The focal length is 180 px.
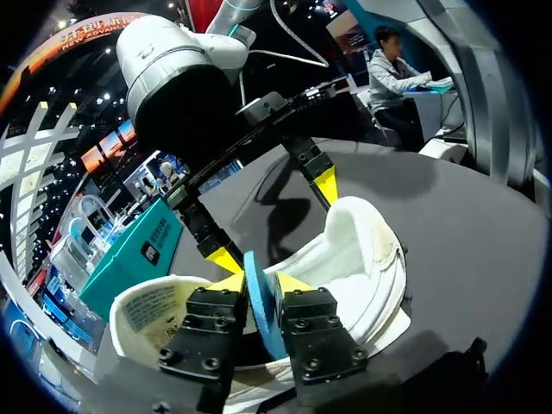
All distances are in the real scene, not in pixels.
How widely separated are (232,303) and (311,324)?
3.8 cm

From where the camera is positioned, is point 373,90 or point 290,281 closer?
point 290,281

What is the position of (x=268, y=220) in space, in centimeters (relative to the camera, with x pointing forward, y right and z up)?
(36.4, -0.3, -2.8)

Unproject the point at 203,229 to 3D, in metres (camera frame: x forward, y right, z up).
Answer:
(0.145, -0.055, -0.020)

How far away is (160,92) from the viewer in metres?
0.067

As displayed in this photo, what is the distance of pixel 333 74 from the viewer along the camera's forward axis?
1.964 meters

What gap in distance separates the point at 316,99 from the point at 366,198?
2391mm

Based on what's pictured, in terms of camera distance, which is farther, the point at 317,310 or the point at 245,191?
the point at 245,191

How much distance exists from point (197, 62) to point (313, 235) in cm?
24.9

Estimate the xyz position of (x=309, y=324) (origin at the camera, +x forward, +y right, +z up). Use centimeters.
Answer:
(6.5, 1.7, -5.0)

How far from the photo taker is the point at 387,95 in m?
0.936

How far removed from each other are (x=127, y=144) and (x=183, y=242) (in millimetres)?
5944

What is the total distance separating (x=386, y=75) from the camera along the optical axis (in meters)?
0.786

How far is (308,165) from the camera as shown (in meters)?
0.134

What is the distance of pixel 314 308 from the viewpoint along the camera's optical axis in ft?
0.240

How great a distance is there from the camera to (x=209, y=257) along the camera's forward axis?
142 mm

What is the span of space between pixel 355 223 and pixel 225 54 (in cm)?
28.0

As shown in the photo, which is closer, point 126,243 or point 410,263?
point 410,263

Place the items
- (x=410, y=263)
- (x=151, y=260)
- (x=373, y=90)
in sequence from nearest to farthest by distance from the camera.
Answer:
(x=410, y=263), (x=151, y=260), (x=373, y=90)

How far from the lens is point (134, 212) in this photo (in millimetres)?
4148

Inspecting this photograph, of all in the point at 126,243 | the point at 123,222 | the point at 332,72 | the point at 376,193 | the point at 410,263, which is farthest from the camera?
the point at 123,222

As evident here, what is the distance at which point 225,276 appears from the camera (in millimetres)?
289

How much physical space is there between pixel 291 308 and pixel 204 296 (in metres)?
0.043
